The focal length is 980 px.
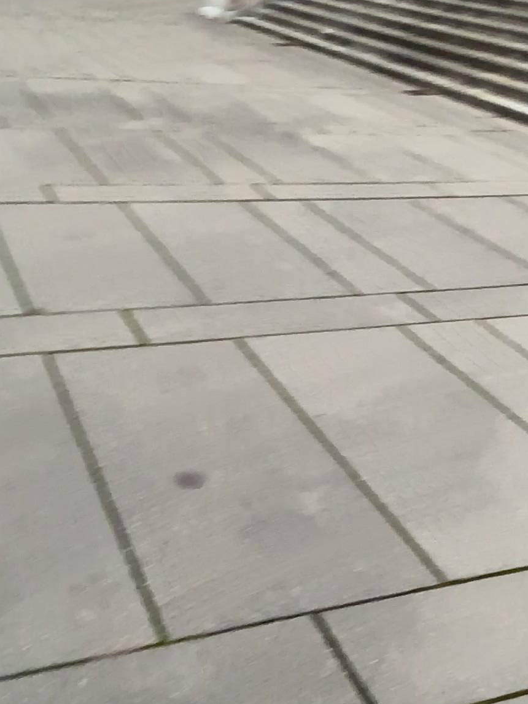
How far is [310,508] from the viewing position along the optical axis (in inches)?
113

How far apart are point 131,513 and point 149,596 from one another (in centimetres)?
38

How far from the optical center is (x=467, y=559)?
8.75 feet

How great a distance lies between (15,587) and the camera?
2.44 m

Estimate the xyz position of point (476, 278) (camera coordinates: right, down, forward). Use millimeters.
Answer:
(1072, -371, 4869)

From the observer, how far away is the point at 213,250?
4.95 m

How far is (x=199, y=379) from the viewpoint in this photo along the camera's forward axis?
3599 millimetres

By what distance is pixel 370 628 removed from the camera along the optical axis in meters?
2.37

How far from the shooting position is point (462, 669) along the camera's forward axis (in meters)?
2.25

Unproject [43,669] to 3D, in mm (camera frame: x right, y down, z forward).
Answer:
(-477, 691, 2176)

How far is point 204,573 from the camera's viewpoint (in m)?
2.54

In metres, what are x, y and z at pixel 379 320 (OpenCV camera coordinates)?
(0.51, -0.14, 4.27)

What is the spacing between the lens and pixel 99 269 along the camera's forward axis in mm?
4585

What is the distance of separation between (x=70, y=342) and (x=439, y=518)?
167 cm
